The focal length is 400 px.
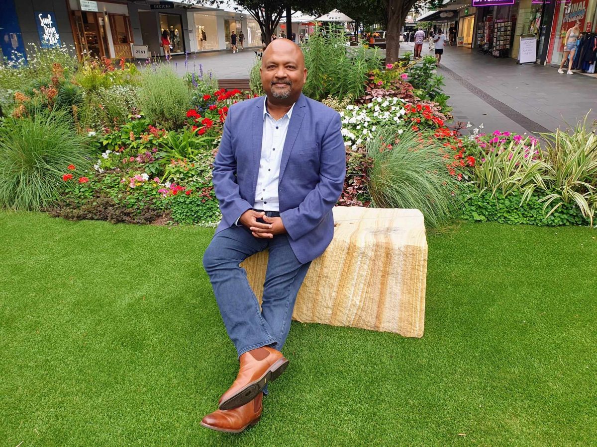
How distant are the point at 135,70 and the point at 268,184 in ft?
19.8

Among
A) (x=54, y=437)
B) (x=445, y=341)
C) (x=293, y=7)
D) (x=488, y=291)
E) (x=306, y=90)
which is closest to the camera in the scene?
(x=54, y=437)

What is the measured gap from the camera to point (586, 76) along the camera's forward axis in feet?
39.9

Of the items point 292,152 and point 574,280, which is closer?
point 292,152

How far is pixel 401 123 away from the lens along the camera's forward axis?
4.62m

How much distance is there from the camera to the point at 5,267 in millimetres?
3383

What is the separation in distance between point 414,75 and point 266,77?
15.2ft

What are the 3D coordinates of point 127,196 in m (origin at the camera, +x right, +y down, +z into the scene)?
(-1.87, -0.29, 4.43)

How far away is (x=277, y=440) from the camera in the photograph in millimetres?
1858

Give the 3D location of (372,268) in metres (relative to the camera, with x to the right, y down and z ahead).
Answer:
(0.46, 0.28, 2.51)

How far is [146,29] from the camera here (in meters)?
27.1

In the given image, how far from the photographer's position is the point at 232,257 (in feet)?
7.38

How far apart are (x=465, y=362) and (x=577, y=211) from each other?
2.52 meters

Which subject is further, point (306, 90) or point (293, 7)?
point (293, 7)

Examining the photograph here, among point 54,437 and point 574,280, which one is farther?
point 574,280

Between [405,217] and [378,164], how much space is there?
134cm

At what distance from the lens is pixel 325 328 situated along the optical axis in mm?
2637

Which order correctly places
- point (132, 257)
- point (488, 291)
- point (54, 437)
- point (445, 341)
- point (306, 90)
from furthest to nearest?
1. point (306, 90)
2. point (132, 257)
3. point (488, 291)
4. point (445, 341)
5. point (54, 437)

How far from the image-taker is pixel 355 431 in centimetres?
189

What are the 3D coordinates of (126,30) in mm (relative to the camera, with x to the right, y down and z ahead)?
(-10169, -11402, 23875)

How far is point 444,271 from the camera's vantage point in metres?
3.20

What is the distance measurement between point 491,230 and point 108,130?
4.79m

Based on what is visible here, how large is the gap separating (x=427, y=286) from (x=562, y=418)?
4.04 feet
